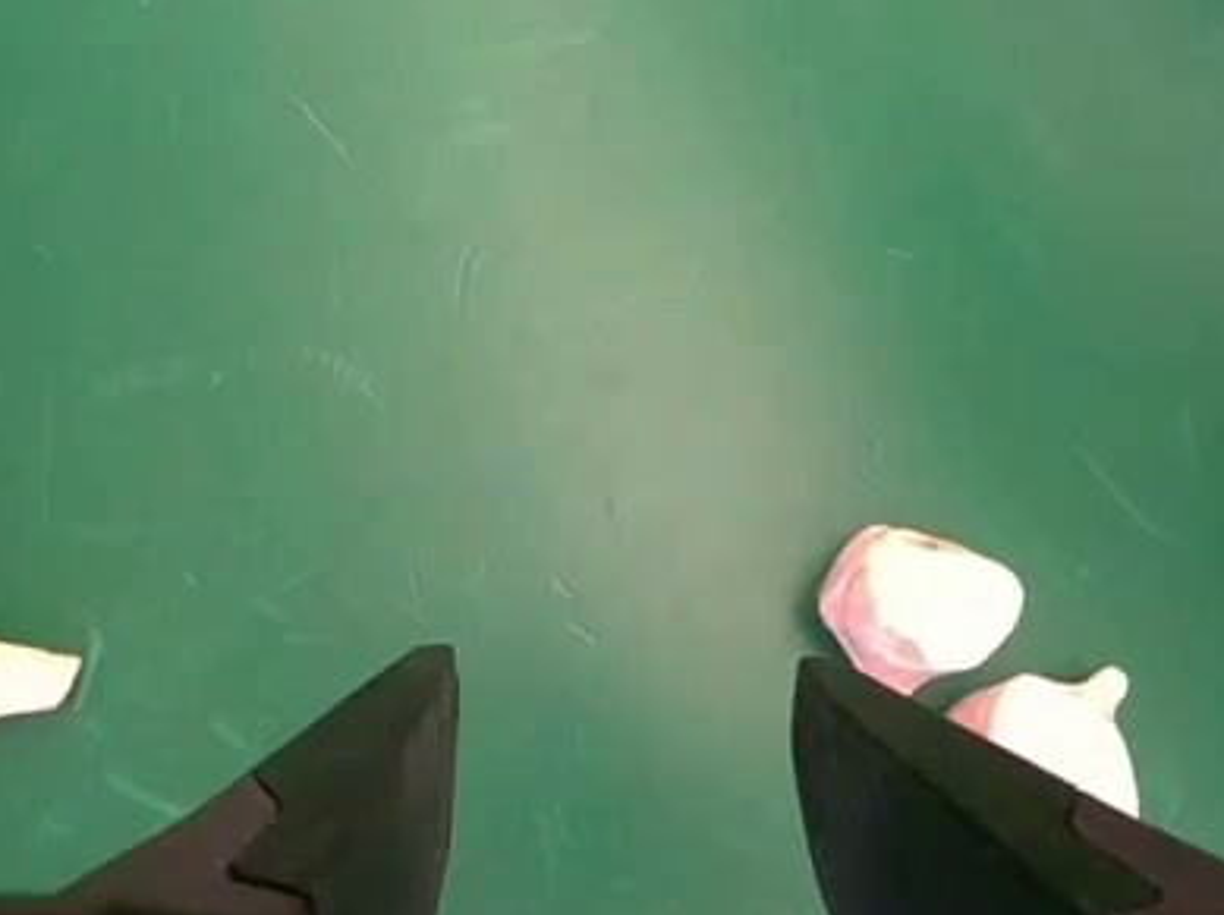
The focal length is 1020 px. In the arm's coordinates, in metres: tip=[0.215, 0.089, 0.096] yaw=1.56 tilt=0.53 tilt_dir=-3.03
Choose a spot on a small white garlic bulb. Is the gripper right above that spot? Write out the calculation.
Small white garlic bulb: pixel (1049, 718)
Going straight down, the gripper lands at: (624, 685)
Offset right in the picture: about 0.076 m
Offset up in the picture: about -0.006 m
Picture right, in the arm's axes = (cos(yaw), sin(yaw)) = (cos(1.56), sin(1.56)) = (0.011, 1.000)
Picture up, in the arm's axes = (-sin(yaw), cos(yaw)) = (-1.000, 0.011)
Move = offset right * picture right + offset up * picture up = 0.076 * (0.011, 1.000) + (-0.006) * (-1.000, 0.011) = (0.007, 0.076) m
Target = tip + move = (0.215, 0.089) + (0.007, 0.076) = (0.222, 0.165) m
Length of the move = sqrt(0.007^2 + 0.076^2) = 0.076 m
Lined up (within 0.02 m)? 0.076 >= 0.02, so no
